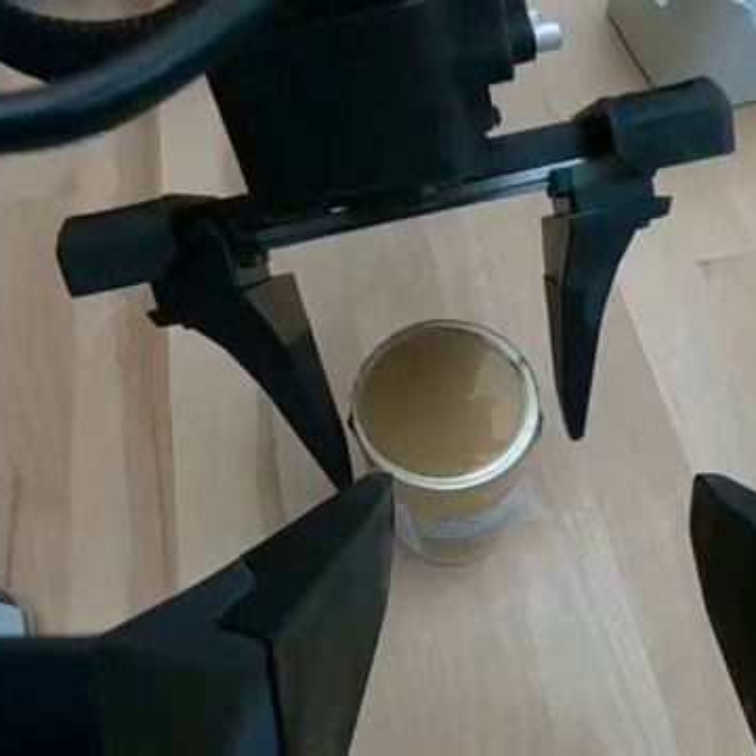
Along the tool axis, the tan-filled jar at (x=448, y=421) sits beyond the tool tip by 97 millimeters.
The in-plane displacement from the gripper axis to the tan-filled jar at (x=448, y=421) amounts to 20 millimeters left and 29 millimeters down.
